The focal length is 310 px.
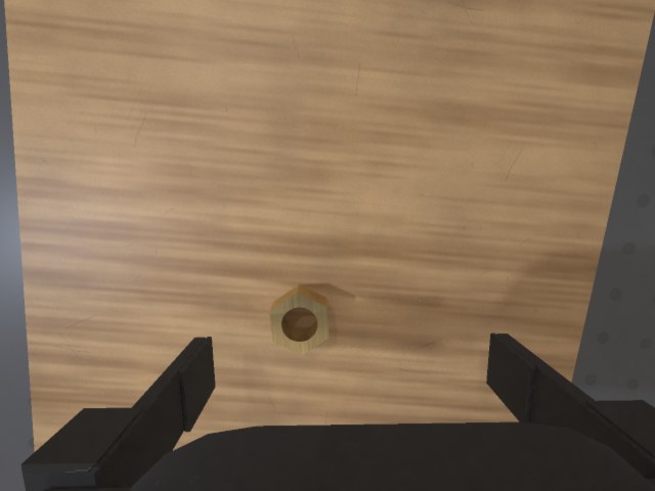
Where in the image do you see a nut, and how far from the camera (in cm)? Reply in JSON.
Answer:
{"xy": [295, 335], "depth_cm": 14.7}

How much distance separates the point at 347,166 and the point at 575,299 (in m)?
0.133

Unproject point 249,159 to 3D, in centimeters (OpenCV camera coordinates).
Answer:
(-3.6, -3.9, 14.1)

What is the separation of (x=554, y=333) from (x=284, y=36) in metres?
0.193

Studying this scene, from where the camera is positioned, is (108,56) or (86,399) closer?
(108,56)

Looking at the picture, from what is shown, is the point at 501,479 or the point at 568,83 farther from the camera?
the point at 568,83

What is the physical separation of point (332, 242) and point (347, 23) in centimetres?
9.6

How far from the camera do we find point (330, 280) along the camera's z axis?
0.151 m

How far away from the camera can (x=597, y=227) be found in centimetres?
15.1

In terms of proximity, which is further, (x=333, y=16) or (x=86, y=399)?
(x=86, y=399)

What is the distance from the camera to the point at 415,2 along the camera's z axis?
0.436 ft

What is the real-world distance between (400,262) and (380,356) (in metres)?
0.050

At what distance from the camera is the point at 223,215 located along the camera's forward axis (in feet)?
0.474

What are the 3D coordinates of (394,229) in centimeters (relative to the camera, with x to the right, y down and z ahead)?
(3.2, -0.8, 14.8)

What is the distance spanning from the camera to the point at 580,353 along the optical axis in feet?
0.529

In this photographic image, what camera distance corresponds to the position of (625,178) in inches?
5.82

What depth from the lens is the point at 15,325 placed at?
15.0 cm

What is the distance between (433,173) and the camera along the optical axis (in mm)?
144
